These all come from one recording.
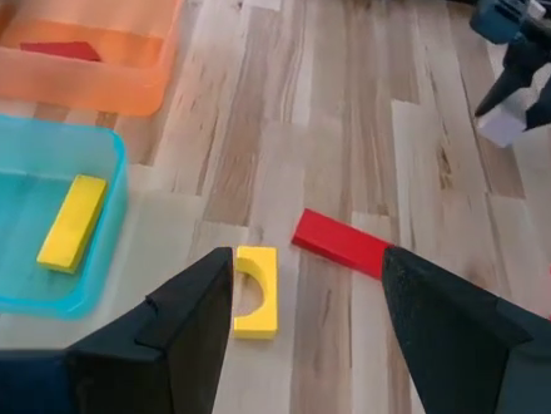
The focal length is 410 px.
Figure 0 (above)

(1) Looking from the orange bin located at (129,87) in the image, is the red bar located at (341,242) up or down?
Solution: down
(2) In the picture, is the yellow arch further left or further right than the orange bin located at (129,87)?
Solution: right
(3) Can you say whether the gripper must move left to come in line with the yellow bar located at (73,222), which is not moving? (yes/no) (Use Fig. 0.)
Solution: yes
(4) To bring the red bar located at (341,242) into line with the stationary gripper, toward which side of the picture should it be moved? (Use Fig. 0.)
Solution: left
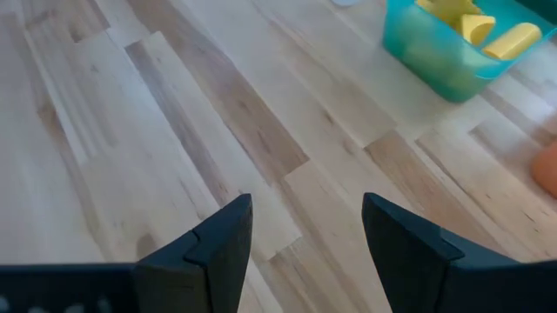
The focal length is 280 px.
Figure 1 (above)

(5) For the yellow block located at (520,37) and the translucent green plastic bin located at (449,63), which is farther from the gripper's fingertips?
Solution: the yellow block
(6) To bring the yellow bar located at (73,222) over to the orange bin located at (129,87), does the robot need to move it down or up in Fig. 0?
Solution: up
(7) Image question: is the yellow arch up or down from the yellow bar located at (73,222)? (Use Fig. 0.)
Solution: down
